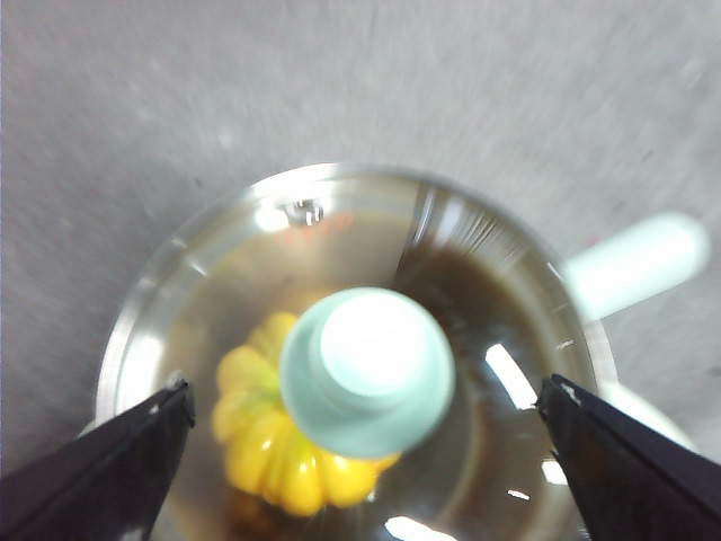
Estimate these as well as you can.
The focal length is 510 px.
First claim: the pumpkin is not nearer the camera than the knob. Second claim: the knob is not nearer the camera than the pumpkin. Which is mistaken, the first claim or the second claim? The second claim
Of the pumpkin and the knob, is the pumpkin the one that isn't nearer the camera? Yes
